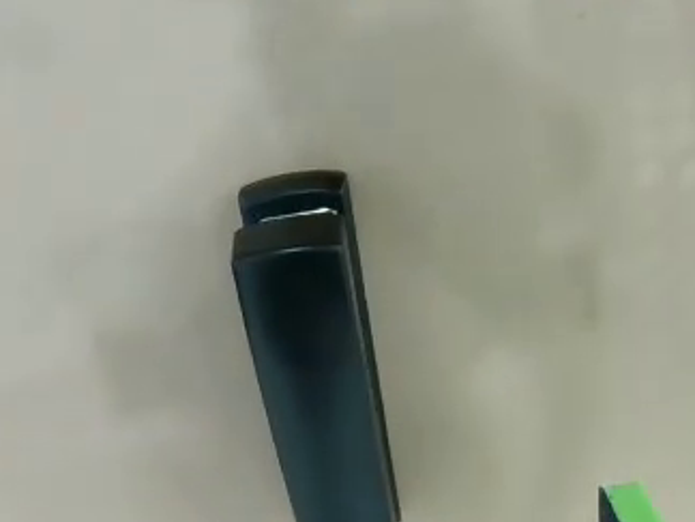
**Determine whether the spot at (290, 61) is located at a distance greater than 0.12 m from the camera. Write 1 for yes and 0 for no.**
1

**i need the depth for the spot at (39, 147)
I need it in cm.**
I'd estimate 22.8 cm.

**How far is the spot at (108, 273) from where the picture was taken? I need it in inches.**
Roughly 9.4 in.

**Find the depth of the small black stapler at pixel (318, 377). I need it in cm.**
That's 19.2 cm.

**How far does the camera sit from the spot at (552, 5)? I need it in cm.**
The camera is 22.0 cm from the spot at (552, 5).

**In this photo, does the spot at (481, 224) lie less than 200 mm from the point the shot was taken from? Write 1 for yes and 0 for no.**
0

